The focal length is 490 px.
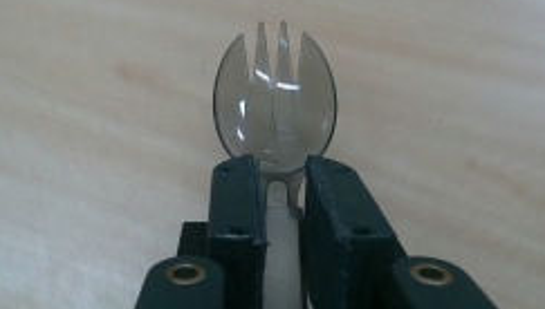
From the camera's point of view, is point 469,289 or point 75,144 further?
point 75,144

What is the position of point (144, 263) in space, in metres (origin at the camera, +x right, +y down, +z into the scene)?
(-0.034, 0.029, 0.125)

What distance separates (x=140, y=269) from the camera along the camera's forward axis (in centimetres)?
12.4

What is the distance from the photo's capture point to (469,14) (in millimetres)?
184

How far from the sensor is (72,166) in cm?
14.0

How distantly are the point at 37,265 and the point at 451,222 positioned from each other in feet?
0.37

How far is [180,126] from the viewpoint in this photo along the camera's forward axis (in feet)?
0.49

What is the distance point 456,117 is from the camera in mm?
157

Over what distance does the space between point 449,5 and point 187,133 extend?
11.0 cm

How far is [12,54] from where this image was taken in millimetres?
164

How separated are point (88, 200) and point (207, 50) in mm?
67

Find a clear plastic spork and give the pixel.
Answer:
[274, 104]

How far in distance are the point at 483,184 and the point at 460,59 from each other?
0.05 meters

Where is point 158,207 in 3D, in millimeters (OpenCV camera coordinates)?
(-32, 15, 134)

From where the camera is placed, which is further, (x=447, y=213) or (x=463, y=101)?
(x=463, y=101)

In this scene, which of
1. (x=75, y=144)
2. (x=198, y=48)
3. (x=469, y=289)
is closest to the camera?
(x=469, y=289)

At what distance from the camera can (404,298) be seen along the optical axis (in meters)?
0.07

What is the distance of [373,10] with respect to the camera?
0.602ft
